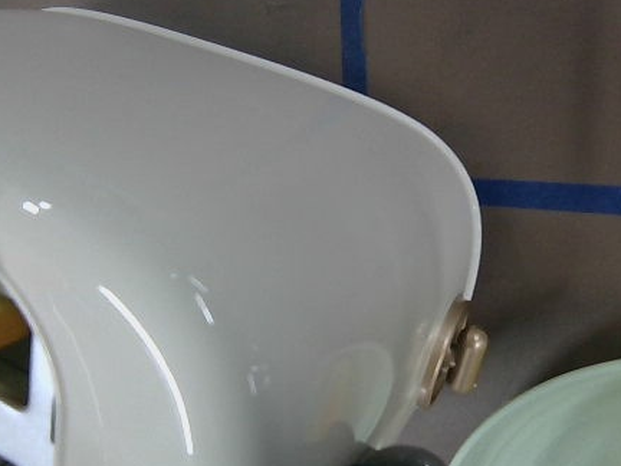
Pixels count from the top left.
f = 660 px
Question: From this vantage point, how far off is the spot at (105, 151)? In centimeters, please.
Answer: The z-distance from the camera to the spot at (105, 151) is 13.8 centimeters.

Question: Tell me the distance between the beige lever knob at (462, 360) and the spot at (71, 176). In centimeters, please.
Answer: Measured in 3D, the distance from the beige lever knob at (462, 360) to the spot at (71, 176) is 13.4 centimeters.

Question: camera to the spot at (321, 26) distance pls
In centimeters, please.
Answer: The distance between the lens and the spot at (321, 26) is 26.0 centimeters.

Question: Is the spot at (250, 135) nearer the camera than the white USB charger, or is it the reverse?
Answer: This image doesn't seem to have a white USB charger in it.

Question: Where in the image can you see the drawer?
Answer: I can't find the drawer in this picture.

